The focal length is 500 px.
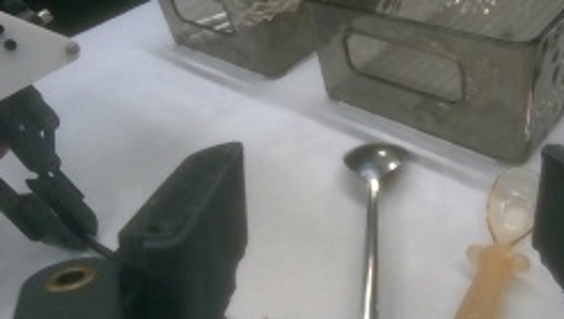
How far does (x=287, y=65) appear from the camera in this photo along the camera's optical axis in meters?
0.39

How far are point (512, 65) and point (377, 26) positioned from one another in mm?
80

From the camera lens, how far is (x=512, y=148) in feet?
0.84

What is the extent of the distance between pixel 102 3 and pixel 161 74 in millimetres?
658

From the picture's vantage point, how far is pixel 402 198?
266mm

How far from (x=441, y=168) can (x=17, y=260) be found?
0.25m

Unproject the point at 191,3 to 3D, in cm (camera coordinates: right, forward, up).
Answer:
(-7.3, 41.6, 12.8)

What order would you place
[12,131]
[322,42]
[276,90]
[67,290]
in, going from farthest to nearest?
[276,90] → [322,42] → [12,131] → [67,290]

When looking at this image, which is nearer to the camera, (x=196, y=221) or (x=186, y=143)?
(x=196, y=221)

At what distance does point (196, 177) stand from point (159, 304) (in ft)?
0.07

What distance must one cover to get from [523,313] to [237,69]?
0.29 metres

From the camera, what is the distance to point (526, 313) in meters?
0.20

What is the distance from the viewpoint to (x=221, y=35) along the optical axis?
411 mm

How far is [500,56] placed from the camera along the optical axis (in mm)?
224

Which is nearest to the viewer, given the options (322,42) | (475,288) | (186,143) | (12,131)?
(475,288)

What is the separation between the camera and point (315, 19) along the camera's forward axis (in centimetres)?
31.3

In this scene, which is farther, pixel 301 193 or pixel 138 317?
pixel 301 193

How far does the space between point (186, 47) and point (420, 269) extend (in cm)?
32.9

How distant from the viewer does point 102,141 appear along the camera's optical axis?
1.254 feet

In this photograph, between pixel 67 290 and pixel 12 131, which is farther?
pixel 12 131

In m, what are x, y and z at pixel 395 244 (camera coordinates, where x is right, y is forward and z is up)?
(0.057, 0.244, -0.042)

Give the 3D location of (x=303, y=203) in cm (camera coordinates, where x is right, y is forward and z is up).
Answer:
(1.3, 28.2, -2.4)

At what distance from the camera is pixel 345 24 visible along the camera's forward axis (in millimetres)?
293
